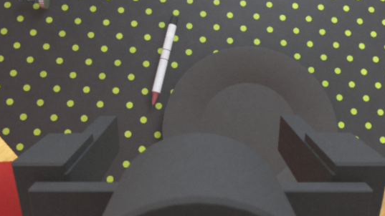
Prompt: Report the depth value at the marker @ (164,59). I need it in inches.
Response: 15.9

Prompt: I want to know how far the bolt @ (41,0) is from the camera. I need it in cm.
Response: 39.9

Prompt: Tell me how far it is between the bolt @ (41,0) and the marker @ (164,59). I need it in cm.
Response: 18.9

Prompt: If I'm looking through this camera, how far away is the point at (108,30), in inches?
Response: 16.4

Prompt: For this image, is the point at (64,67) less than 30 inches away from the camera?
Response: yes

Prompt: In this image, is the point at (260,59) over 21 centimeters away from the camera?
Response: yes

